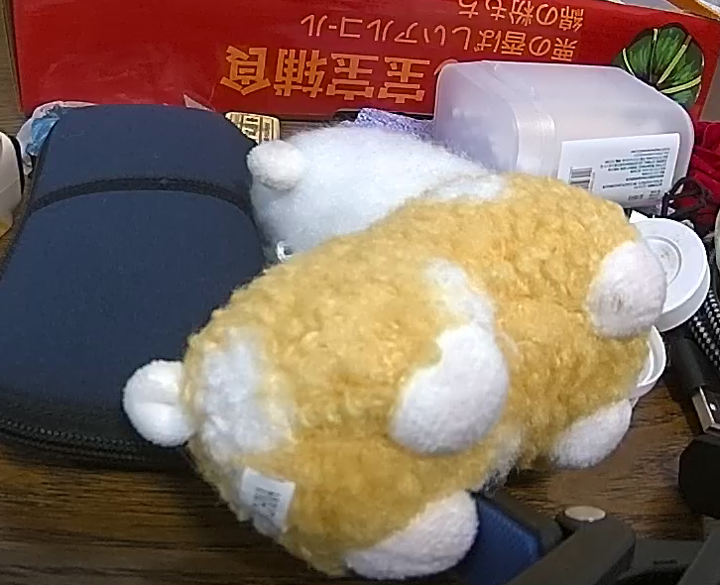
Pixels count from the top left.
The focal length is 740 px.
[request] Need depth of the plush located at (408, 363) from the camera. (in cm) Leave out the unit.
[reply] 10.5
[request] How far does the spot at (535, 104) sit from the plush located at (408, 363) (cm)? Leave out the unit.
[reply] 17.1
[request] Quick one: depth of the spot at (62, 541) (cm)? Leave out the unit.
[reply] 14.0
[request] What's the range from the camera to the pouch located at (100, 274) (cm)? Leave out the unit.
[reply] 16.3
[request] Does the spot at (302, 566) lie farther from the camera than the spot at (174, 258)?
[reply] no
